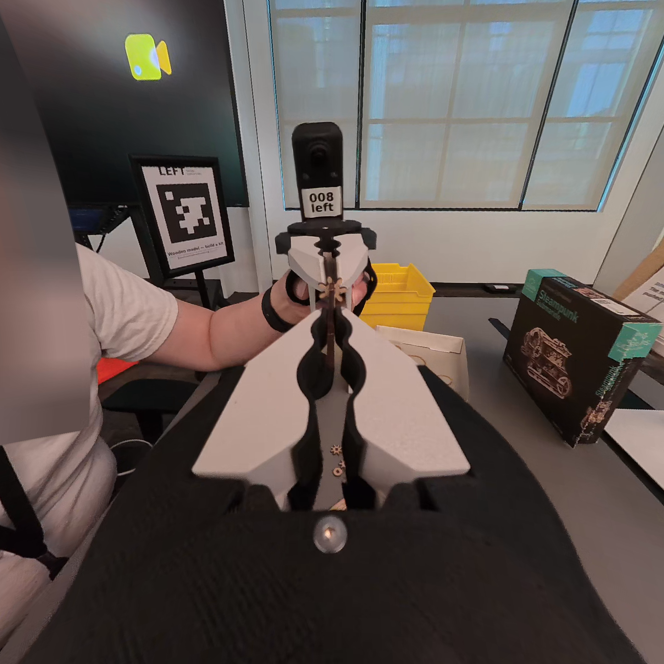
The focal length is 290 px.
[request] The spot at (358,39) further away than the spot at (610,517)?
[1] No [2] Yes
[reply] 2
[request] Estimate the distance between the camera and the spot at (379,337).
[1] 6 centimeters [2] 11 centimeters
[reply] 2
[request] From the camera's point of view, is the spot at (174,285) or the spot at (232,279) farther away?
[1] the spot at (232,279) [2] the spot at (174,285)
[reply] 1
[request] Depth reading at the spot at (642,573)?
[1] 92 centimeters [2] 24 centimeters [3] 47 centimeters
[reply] 2
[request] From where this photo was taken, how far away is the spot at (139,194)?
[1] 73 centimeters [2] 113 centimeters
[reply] 1
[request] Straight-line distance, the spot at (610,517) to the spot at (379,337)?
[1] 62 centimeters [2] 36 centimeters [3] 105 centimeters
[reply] 2
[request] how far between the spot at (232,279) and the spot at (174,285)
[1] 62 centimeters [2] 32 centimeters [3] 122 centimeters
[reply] 3
